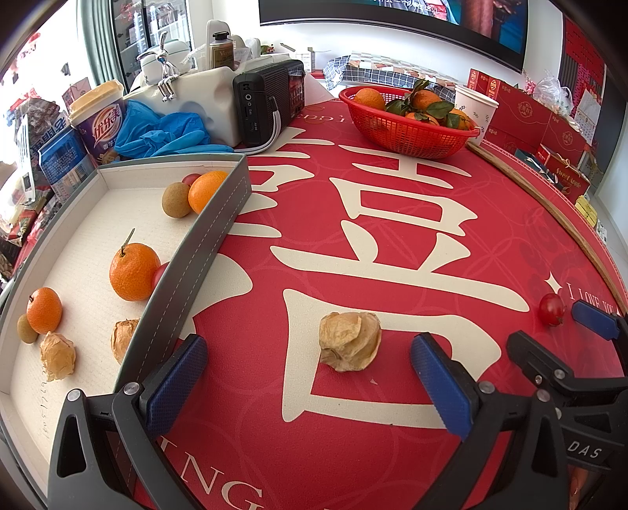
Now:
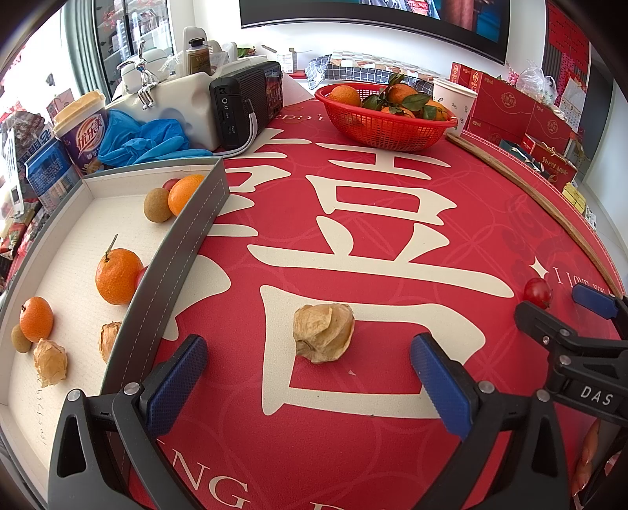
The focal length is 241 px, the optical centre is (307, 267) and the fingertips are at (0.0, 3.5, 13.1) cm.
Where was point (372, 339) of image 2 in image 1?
[395, 348]
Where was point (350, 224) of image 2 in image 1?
[375, 230]
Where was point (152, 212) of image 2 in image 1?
[171, 206]
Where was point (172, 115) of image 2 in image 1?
[193, 108]
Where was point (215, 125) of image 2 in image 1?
[237, 121]
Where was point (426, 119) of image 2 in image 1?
[450, 127]
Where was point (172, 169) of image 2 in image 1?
[192, 164]
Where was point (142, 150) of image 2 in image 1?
[161, 142]
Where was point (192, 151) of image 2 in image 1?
[213, 147]
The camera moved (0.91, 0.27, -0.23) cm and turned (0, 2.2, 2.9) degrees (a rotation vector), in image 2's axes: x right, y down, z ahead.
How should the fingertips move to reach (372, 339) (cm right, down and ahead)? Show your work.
Match in image 1: (395, 348)
Lens distortion: too large to triangulate
Depth by eye: about 11.7 cm
Right of the camera: about 3.3 cm
Down from the camera: about 3.7 cm
Offset = (right, down, depth) - fingertips = (3.3, 3.7, 11.7) - (0.0, 3.5, 13.1) = (3.3, 0.2, -1.4) cm
Between the fingers? maybe
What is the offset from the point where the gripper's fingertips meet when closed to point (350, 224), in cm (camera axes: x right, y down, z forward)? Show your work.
Match in image 1: (375, 230)
Lens distortion: too large to triangulate
Depth by eye: about 16.5 cm
Right of the camera = (x - centre x) * depth / focal length = (350 - 307) * 16.5 / 241 = 2.9 cm
Down from the camera = (y - centre y) * depth / focal length = (224 - 267) * 16.5 / 241 = -2.9 cm
Offset = (right, down, depth) - fingertips = (2.9, -2.9, 16.5) - (0.0, 3.5, 13.1) = (2.9, -6.4, 3.4) cm
Between the fingers? no
